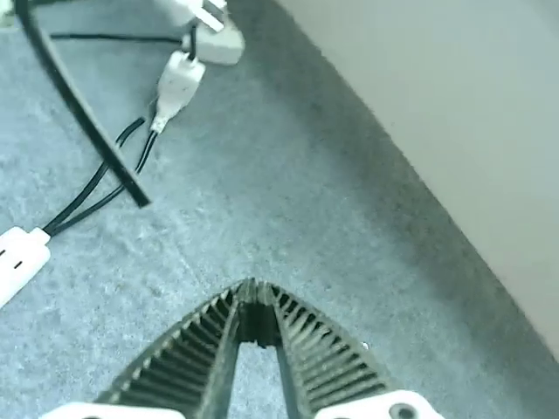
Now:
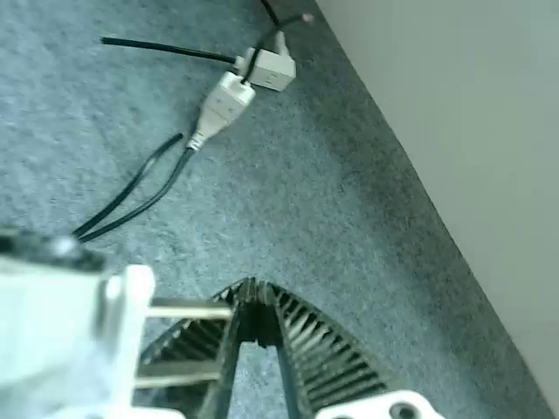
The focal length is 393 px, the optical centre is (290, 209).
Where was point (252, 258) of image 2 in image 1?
[233, 228]
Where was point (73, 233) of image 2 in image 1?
[52, 221]
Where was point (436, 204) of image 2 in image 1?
[407, 158]
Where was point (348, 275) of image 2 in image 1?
[331, 234]
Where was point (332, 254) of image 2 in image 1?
[312, 216]
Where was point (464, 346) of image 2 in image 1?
[452, 289]
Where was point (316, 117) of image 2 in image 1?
[278, 88]
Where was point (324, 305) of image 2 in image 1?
[310, 265]
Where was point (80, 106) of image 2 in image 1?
[37, 103]
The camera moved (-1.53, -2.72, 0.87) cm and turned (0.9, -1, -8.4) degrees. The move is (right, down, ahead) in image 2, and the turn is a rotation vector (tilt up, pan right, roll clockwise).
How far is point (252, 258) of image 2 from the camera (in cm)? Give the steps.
In image 1: (233, 228)
Lens distortion: small
With the camera's turn undone = (233, 228) rotated by (-0.9, 1, 8.4) degrees = (237, 226)
Parallax in y = 226 - 258 = -32 px
Pixels from centre = 226 - 209 = 17 px
Depth = (focal length * move down - pixels from centre * move ahead) / parallax = (393 * (-2.72) - 17 * 0.87) / (-32) = (-1068.96 - 14.79) / (-32) = -1083.75 / (-32) = 33.9 cm
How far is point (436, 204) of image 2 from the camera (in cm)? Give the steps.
In image 1: (407, 158)
Lens distortion: small
With the camera's turn undone = (407, 158) rotated by (-0.9, 1, 8.4) degrees = (420, 182)
Parallax in y = 182 - 204 = -22 px
Pixels from centre = 182 - 209 = -27 px
Depth = (focal length * move down - pixels from centre * move ahead) / parallax = (393 * (-2.72) - (-27) * 0.87) / (-22) = (-1068.96 - (-23.49)) / (-22) = -1045.47 / (-22) = 47.5 cm
